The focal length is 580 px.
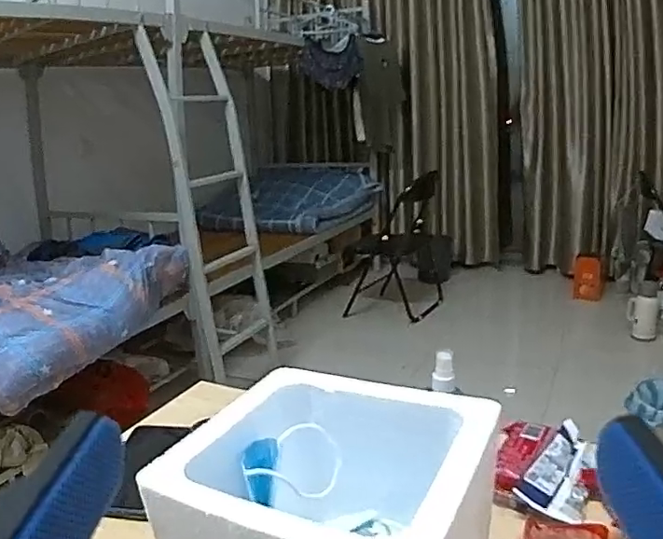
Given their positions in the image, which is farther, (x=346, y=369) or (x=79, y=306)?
(x=346, y=369)

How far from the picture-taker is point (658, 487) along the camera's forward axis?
8.0cm

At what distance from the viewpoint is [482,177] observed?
144.43 inches

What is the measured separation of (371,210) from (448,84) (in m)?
0.99

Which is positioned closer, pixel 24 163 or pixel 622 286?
pixel 24 163

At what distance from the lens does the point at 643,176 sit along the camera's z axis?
271.9 centimetres

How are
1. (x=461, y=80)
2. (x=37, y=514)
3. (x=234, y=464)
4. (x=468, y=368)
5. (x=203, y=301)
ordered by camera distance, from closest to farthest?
1. (x=37, y=514)
2. (x=234, y=464)
3. (x=203, y=301)
4. (x=468, y=368)
5. (x=461, y=80)

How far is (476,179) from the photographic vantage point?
369.2cm

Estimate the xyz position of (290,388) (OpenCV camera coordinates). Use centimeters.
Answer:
(-3.1, 9.0, 42.9)

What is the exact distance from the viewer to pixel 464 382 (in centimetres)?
229.9

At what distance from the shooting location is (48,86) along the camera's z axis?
2.53 metres

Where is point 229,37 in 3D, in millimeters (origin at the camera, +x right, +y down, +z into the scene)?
(-467, -1040, 2410)

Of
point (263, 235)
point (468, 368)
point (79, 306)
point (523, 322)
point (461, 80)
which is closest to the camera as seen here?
point (79, 306)

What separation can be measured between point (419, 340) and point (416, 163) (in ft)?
5.06

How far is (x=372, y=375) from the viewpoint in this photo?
2433 millimetres

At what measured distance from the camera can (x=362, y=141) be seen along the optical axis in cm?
357.2

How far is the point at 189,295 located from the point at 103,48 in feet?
3.85

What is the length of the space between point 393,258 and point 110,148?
1.70 meters

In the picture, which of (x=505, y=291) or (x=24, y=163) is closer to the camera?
(x=24, y=163)

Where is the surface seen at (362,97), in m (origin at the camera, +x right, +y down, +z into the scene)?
(0.185, -1.061, 3.429)

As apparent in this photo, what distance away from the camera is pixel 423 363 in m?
2.51

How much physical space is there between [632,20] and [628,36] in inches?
4.31

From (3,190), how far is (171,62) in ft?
3.61
